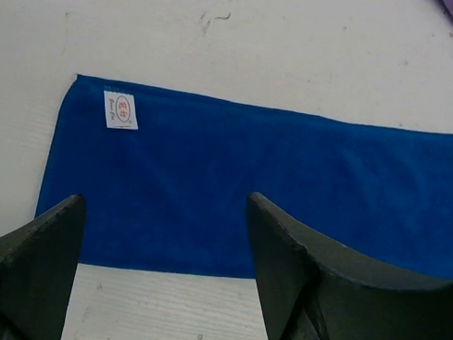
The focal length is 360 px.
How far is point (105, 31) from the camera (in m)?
0.32
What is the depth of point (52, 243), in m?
0.11
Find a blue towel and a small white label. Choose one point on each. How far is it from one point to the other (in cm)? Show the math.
Blue towel: at (165, 184), depth: about 30.3 cm
Small white label: at (119, 104), depth: about 30.8 cm
Offset across the image: about 7.8 cm
Depth offset = 30.8 - 30.3 = 0.5 cm
Distance = sqrt(offset across the image^2 + depth offset^2) = sqrt(7.8^2 + 0.5^2) = 7.8 cm
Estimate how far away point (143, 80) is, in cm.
31.8
